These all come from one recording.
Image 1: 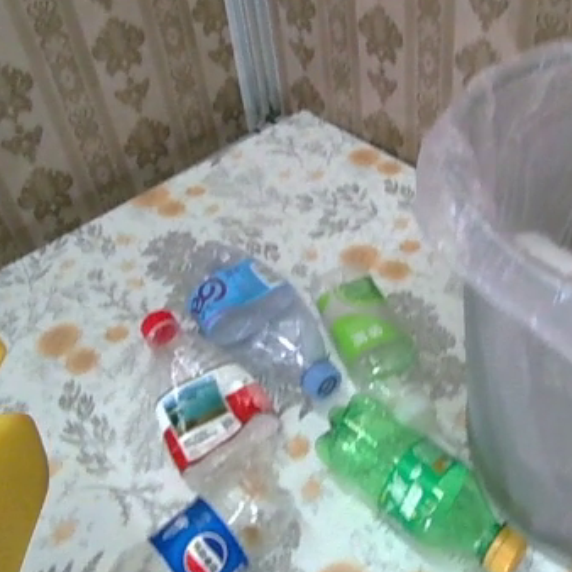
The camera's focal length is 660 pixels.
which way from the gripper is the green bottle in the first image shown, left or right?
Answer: Right.
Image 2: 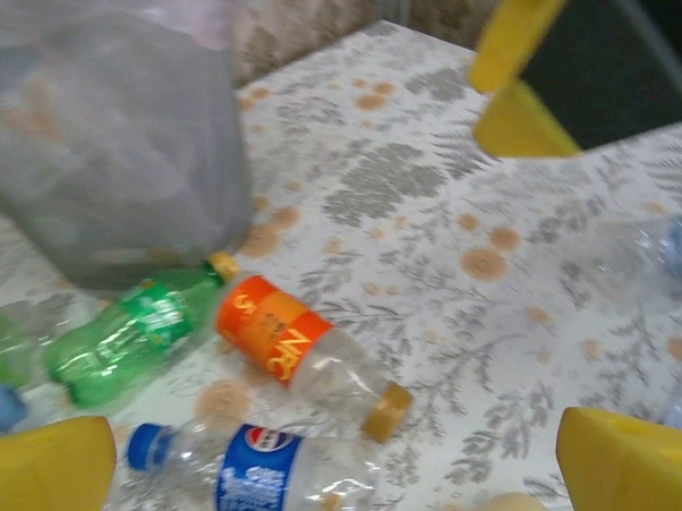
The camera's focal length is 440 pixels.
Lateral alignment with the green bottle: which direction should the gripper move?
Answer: Left.
